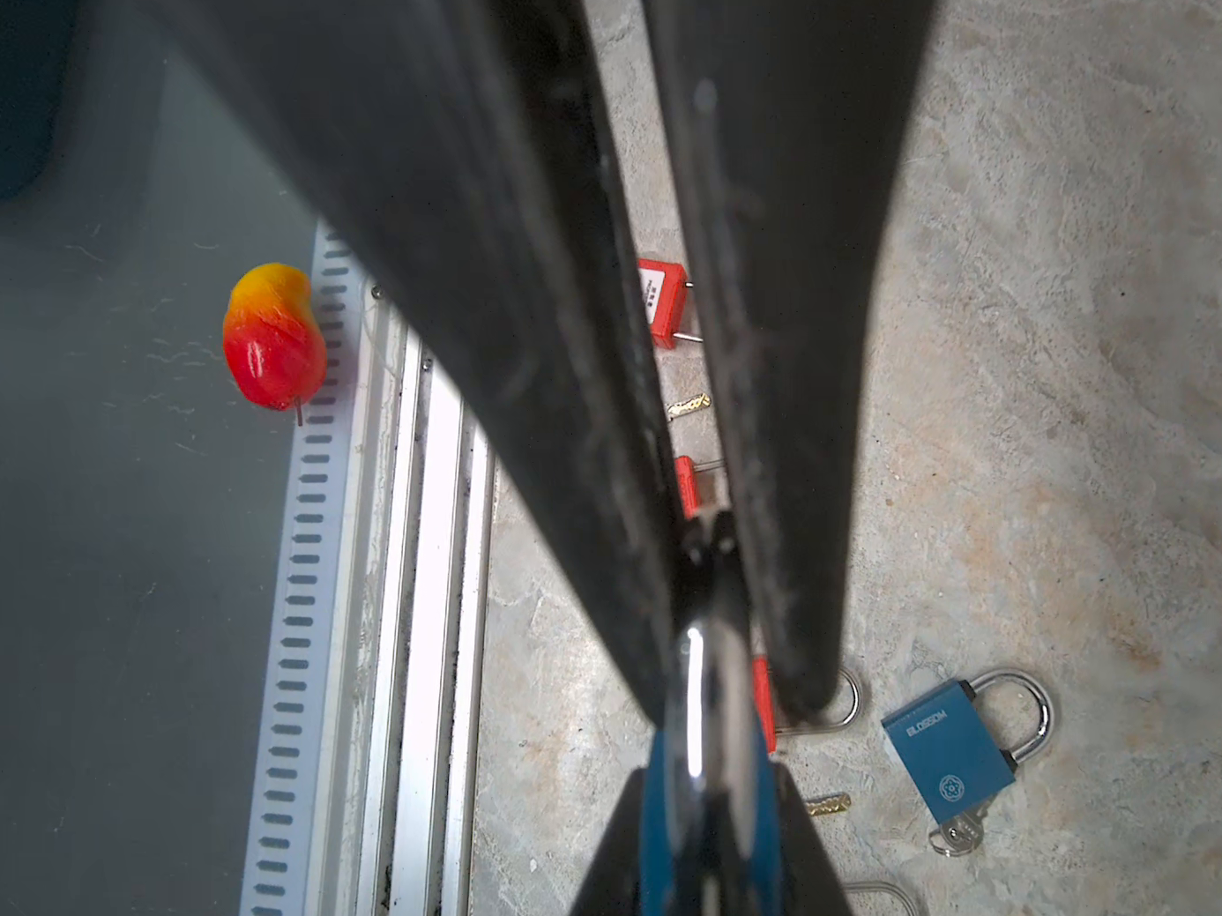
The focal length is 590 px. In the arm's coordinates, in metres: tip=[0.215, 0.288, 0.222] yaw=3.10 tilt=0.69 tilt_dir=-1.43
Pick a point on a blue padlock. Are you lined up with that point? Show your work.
Blue padlock: at (703, 864)
Spot straight below the gripper: (686, 805)
Gap right in the image ≈ 0.007 m
Gap up in the image ≈ 0.004 m
Image right, in the arm's axes = (cos(yaw), sin(yaw)) = (cos(3.10), sin(3.10)) = (-0.999, 0.042)
Image up, in the arm's axes = (-sin(yaw), cos(yaw)) = (-0.042, -0.999)
Move = gap right × image right + gap up × image up = 0.007 × (-0.999, 0.042) + 0.004 × (-0.042, -0.999) = (-0.007, -0.004) m
New position = tip + move = (0.215, 0.288) + (-0.007, -0.004) = (0.208, 0.284) m
Distance to move = √((-0.007)² + (-0.004)²) = 0.008 m
Lined up (within 0.02 m)? 0.008 < 0.02, so yes
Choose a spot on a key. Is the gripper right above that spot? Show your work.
Key: at (830, 806)
Spot straight below the gripper: (686, 805)
Gap right in the image ≈ 0.039 m
Gap up in the image ≈ -0.059 m
Image right, in the arm's axes = (cos(yaw), sin(yaw)) = (cos(3.10), sin(3.10)) = (-0.999, 0.042)
Image up, in the arm's axes = (-sin(yaw), cos(yaw)) = (-0.042, -0.999)
Move = gap right × image right + gap up × image up = 0.039 × (-0.999, 0.042) + (-0.059) × (-0.042, -0.999) = (-0.036, 0.061) m
New position = tip + move = (0.215, 0.288) + (-0.036, 0.061) = (0.179, 0.349) m
Distance to move = √((-0.036)² + 0.061²) = 0.071 m
Lined up (within 0.02 m)? 0.071 ≥ 0.02, so no
